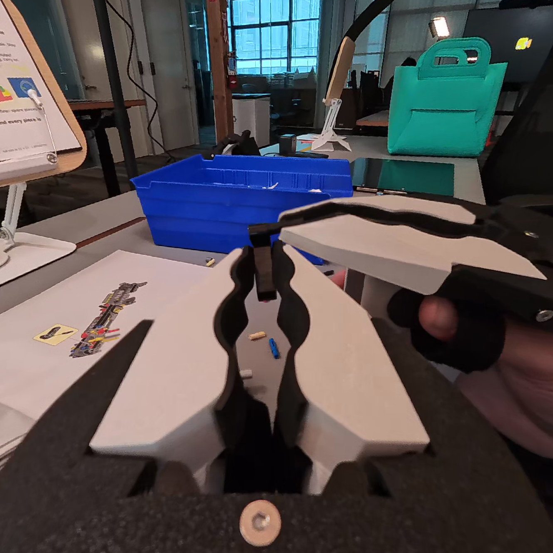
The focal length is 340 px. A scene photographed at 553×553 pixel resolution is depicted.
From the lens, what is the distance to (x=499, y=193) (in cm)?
113.7

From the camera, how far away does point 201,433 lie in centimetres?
6.5

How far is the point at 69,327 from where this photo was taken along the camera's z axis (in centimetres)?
33.4

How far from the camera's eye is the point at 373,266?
13.0cm

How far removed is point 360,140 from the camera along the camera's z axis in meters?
1.560

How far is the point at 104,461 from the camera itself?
59mm

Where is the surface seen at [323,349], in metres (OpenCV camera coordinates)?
(0.012, 0.019, 0.086)

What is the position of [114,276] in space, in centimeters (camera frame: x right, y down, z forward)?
(-21.0, 0.0, 43.0)

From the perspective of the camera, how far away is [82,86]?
3.969 meters

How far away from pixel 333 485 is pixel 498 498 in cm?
2.8

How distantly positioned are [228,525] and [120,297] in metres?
0.380

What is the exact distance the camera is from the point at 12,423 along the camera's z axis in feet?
0.711

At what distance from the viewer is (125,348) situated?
84 millimetres

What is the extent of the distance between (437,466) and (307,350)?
0.036 m

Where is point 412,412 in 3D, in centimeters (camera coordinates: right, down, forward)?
(2.9, 2.9, 7.0)

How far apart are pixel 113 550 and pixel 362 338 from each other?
0.222 ft
